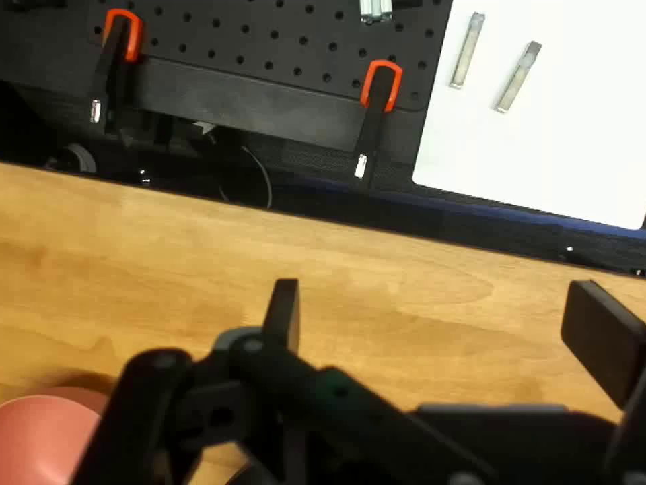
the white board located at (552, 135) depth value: 42.7 centimetres
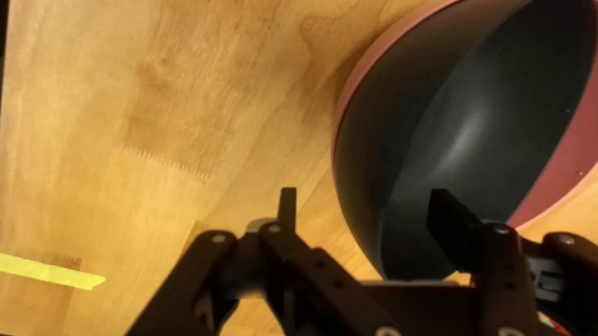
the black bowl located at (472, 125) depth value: 25.5 centimetres
